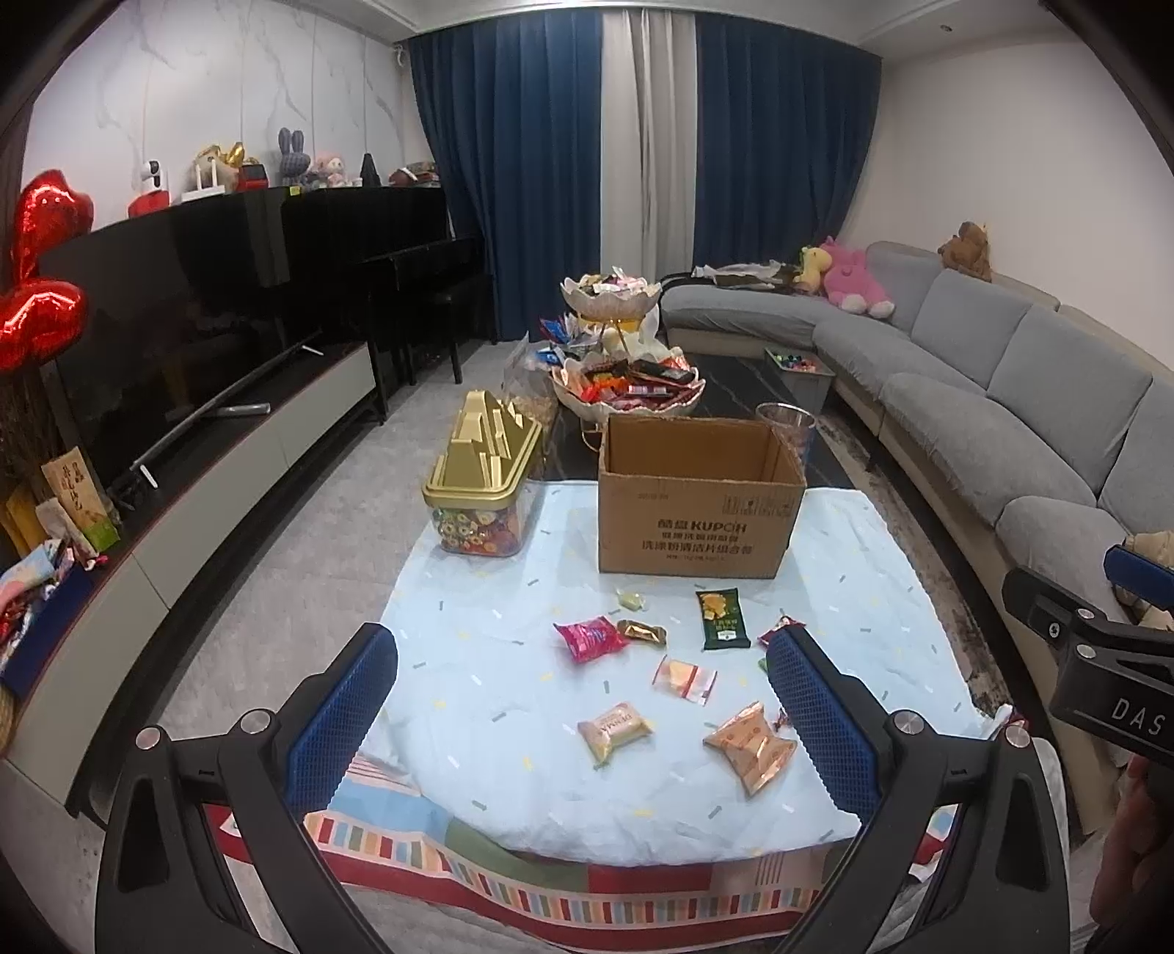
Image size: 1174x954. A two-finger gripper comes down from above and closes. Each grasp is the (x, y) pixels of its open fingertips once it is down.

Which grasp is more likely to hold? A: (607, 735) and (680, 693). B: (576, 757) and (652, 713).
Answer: B

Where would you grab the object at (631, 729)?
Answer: [[597, 710], [631, 753]]

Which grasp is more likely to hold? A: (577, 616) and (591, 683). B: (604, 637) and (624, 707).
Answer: A

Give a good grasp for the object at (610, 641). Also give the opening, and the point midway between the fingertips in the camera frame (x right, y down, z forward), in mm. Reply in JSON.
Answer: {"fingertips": [[600, 613], [614, 662]], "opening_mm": 69, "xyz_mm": [27, 148, 470]}

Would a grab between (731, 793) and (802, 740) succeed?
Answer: Yes

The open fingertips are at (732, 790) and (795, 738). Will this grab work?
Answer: Yes

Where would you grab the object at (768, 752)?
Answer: [[724, 770], [778, 735]]

